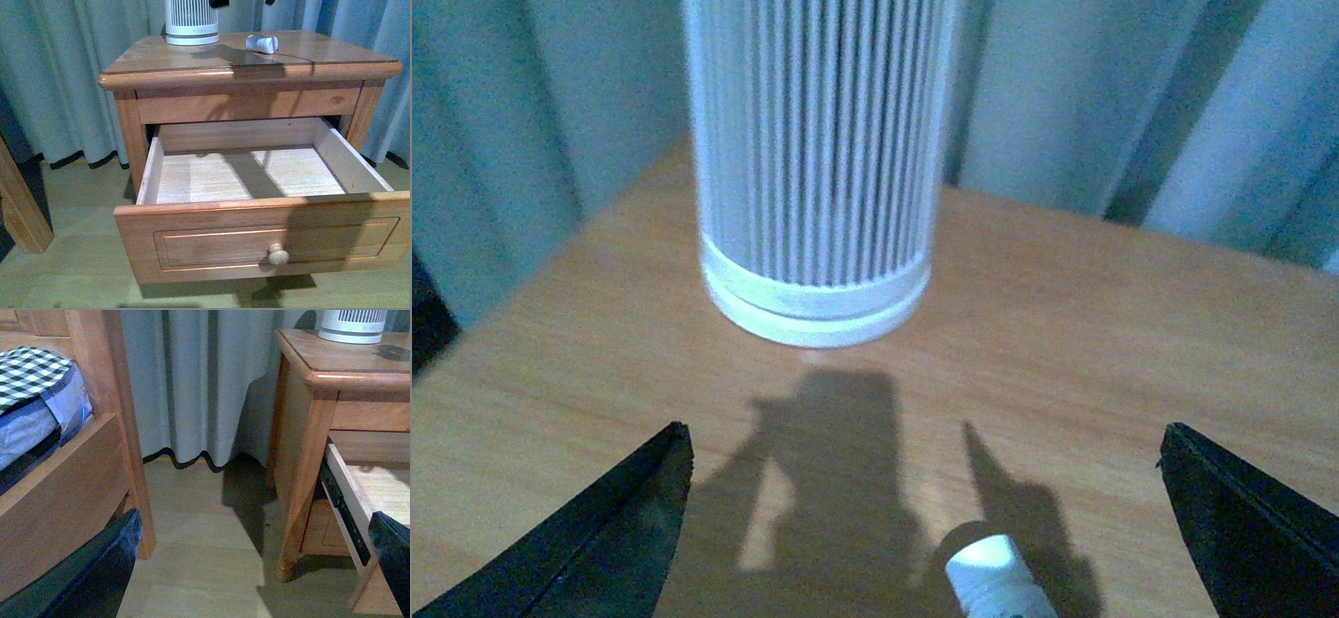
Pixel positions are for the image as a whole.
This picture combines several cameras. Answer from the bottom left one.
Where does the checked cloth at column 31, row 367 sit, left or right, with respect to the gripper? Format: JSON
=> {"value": "left"}
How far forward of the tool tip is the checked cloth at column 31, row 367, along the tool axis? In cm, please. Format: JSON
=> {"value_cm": 31.9}
